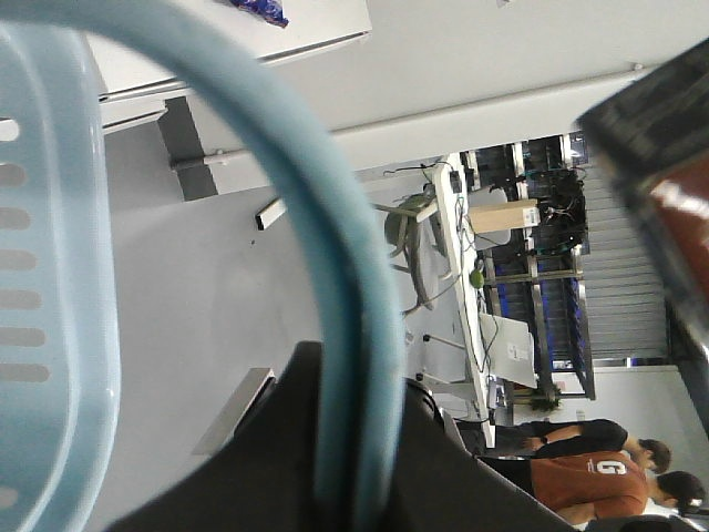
Question: Camera distance of pixel (269, 133)?
Answer: 75 mm

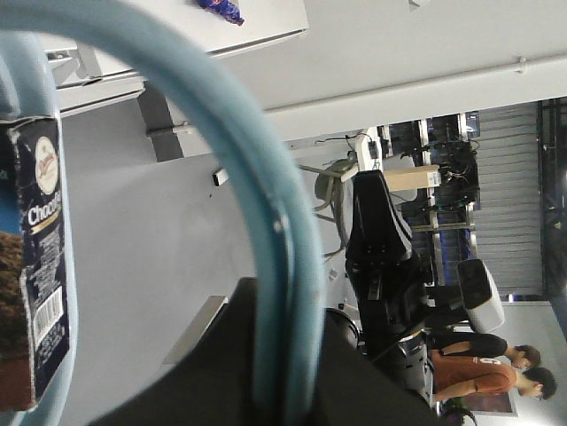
Question: Camera distance of pixel (298, 97)?
Answer: 1418 mm

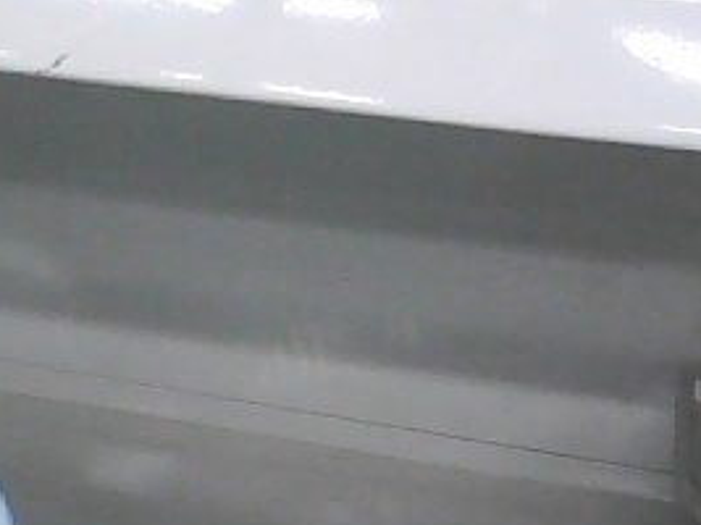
Question: Camera distance of pixel (74, 405)?
Answer: 748 mm

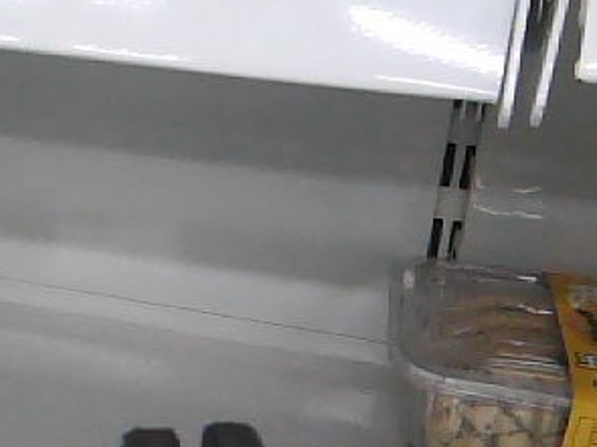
Question: Camera distance of pixel (547, 176)?
Answer: 616 mm

